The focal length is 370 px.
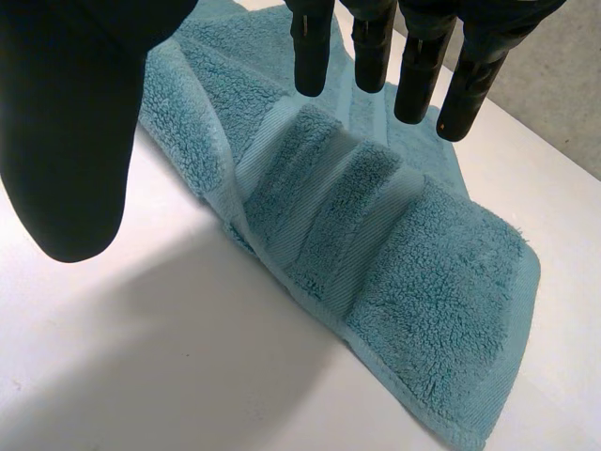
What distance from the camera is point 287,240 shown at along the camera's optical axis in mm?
185

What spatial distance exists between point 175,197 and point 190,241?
2.7 cm

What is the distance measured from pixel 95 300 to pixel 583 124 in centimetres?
71.8

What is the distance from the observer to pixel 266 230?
186 millimetres

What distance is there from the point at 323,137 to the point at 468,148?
306 mm

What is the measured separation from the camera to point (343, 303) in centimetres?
18.1

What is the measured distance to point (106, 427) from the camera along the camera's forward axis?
123 millimetres

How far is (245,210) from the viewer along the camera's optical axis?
18.7 cm

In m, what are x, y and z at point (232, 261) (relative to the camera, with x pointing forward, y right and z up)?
(0.180, -0.032, -0.019)

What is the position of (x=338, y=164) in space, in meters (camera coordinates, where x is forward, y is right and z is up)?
(0.189, 0.021, 0.029)

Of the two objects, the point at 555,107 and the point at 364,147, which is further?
the point at 555,107

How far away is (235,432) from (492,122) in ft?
1.866

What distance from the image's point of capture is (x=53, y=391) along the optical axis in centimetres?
12.3

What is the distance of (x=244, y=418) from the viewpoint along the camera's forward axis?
0.141 metres

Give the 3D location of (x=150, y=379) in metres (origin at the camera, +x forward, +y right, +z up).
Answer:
(0.136, -0.054, -0.058)

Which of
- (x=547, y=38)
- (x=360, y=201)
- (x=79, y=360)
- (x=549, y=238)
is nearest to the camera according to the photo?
(x=79, y=360)

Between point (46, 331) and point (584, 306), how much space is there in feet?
1.240

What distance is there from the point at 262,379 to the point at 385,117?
0.286m

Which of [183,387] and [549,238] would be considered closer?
[183,387]

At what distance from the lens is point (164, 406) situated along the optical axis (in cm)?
13.3

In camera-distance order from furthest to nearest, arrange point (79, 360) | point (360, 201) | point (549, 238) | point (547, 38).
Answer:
point (547, 38) → point (549, 238) → point (360, 201) → point (79, 360)

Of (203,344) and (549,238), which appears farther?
(549,238)

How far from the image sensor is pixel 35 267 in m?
0.143
